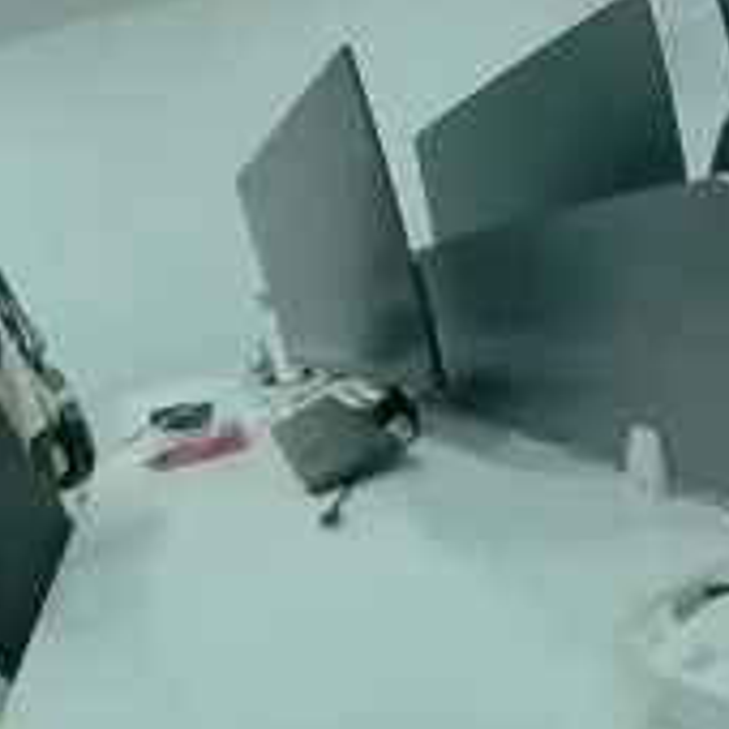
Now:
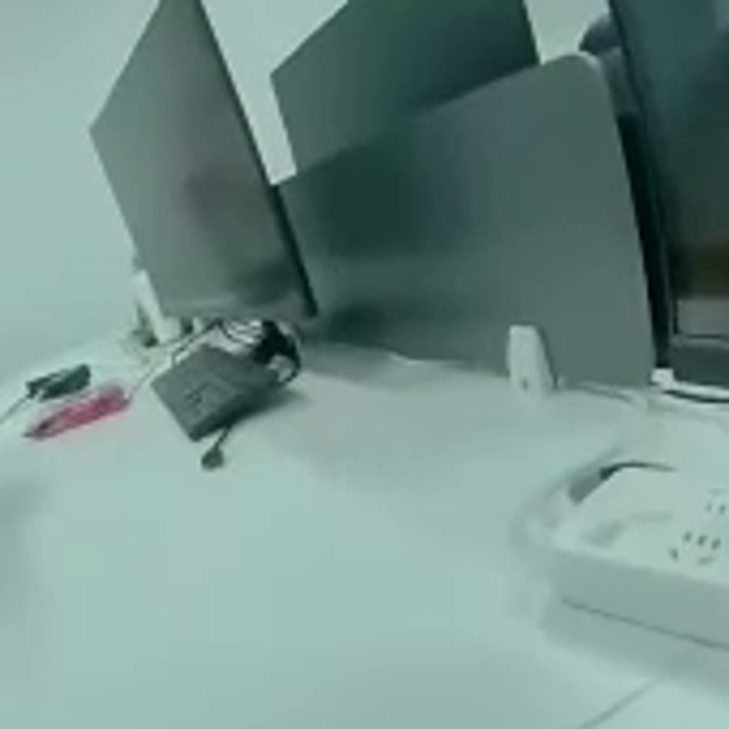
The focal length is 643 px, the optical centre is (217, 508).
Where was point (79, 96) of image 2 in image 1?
[225, 143]
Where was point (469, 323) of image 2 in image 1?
[594, 407]
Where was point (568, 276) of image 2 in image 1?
[693, 386]
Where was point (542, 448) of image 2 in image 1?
[652, 556]
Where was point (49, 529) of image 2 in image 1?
[156, 568]
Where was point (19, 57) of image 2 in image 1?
[164, 88]
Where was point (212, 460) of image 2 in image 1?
[329, 520]
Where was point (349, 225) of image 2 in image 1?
[482, 298]
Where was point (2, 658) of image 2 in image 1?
[118, 690]
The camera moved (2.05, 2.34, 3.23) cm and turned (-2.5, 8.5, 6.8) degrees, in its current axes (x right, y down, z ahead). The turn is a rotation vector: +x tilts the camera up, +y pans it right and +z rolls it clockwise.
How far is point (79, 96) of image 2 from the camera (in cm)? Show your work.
In image 1: (225, 143)
Lens distortion: too large to triangulate
Estimated depth ≈ 262.4 cm
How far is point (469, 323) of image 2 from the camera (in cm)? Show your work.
In image 1: (594, 407)
Lens distortion: too large to triangulate
Estimated depth ≈ 59.4 cm
